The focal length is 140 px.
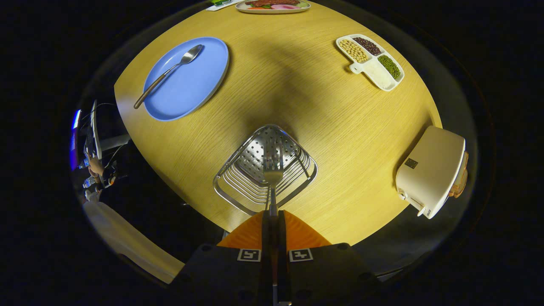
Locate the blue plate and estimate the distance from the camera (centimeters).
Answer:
[199,85], 18.3 centimeters

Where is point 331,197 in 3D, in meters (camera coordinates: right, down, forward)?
(0.112, 0.090, 0.255)

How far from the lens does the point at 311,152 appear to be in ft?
0.74

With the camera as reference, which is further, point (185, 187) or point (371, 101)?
point (185, 187)

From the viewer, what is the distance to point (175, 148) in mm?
216

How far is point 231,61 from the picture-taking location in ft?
0.57

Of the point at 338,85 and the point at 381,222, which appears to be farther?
the point at 381,222

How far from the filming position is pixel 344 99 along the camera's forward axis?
19.8cm

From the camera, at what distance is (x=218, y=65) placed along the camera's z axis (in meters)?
0.17

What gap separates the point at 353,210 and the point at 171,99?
47.5 cm

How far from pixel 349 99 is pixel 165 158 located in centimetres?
37.7

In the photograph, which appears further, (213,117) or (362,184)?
(362,184)

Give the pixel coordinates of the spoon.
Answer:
[193, 54]

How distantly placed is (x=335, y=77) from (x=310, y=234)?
0.26 m

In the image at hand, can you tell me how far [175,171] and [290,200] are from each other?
0.24m

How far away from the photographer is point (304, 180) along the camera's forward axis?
24.3 centimetres

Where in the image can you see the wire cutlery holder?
(265,170)

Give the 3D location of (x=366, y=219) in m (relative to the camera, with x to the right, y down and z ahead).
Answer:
(0.249, 0.192, 0.285)

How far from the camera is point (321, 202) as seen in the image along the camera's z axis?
0.26 m

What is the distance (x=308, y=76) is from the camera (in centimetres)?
18.8
